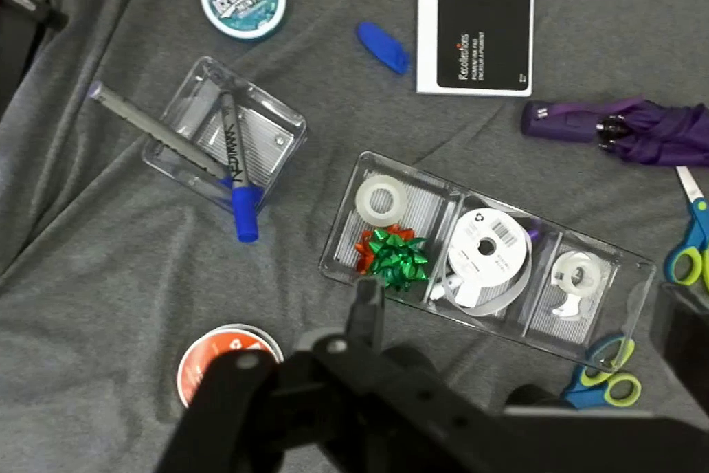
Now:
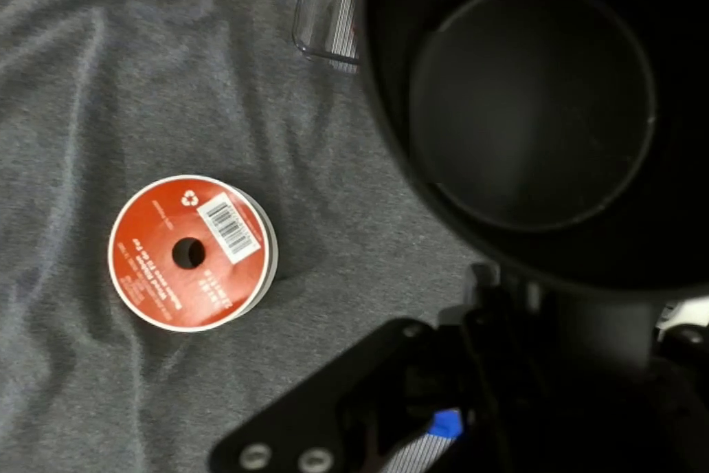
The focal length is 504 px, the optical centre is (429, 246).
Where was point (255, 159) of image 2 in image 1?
[277, 315]
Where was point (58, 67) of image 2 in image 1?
[156, 242]
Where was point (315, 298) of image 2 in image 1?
hidden
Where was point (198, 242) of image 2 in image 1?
hidden
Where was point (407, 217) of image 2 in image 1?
hidden
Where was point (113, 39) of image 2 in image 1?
[195, 229]
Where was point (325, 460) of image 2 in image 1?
on the gripper
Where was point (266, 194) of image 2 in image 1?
[281, 338]
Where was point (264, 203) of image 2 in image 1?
[279, 344]
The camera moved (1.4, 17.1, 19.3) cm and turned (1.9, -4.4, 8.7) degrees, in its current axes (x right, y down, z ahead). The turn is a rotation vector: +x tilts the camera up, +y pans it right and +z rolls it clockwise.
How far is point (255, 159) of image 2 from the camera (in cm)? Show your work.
Match in image 1: (277, 315)
Lens distortion: small
With the camera's turn undone = (277, 315) rotated by (-1.9, 4.4, -8.7) degrees = (331, 350)
Parallax in y = 350 − 159 = 191 px
Pixels from centre = 350 − 246 = 104 px
Depth = (focal length × move down − pixels from centre × move ahead) ÷ parallax = (504 × 17.1 − 104 × 19.3) ÷ 191 = (8618.4 − 2007.2) ÷ 191 = 6611.2 ÷ 191 = 34.6 cm
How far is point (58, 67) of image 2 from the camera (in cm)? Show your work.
Match in image 1: (156, 242)
Lens distortion: small
With the camera's turn undone = (156, 242) rotated by (-1.9, 4.4, -8.7) degrees = (207, 296)
Parallax in y = 296 − 67 = 229 px
Pixels from centre = 296 − 246 = 50 px
Depth = (focal length × move down − pixels from centre × move ahead) ÷ parallax = (504 × 17.1 − 50 × 19.3) ÷ 229 = (8618.4 − 965) ÷ 229 = 7653.4 ÷ 229 = 33.4 cm
